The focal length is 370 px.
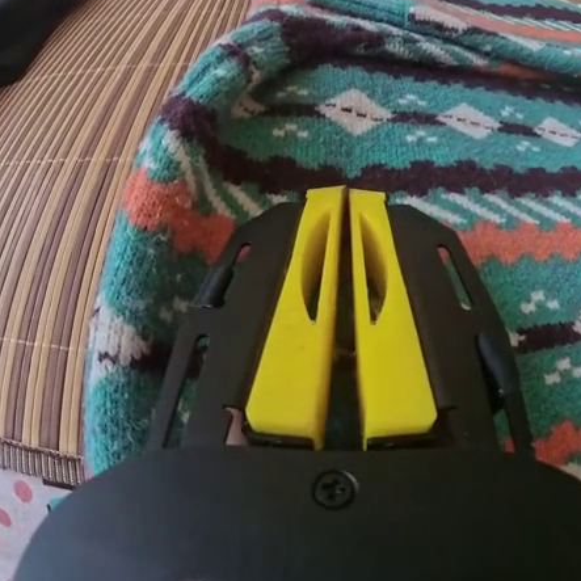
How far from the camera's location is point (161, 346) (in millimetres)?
152

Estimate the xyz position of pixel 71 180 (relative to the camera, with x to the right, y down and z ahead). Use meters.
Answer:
(-0.140, -0.061, 0.207)

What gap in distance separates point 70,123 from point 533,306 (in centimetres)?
32.3

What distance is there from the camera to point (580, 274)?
173mm

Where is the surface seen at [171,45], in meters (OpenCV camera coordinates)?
(-0.116, -0.208, 0.273)

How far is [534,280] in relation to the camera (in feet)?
0.573

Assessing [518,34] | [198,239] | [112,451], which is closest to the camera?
[112,451]

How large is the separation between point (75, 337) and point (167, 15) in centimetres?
32.7

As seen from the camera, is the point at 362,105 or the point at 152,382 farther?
the point at 362,105

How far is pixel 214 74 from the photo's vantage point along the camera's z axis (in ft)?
0.605

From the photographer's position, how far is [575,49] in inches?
10.10

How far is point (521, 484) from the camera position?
50mm

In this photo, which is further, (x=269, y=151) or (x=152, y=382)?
(x=269, y=151)

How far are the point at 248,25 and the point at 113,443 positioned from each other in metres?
0.254

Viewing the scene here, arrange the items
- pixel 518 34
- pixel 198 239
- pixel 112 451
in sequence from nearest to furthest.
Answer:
pixel 112 451
pixel 198 239
pixel 518 34

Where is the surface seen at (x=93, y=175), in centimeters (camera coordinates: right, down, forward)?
(-12.6, -6.5, 20.9)

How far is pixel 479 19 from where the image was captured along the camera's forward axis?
25.8 cm

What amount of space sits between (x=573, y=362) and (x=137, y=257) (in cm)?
21.1

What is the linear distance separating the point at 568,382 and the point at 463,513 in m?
0.147

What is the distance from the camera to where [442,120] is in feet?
0.742

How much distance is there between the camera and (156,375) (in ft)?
0.484

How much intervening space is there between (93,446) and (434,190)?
0.691 feet
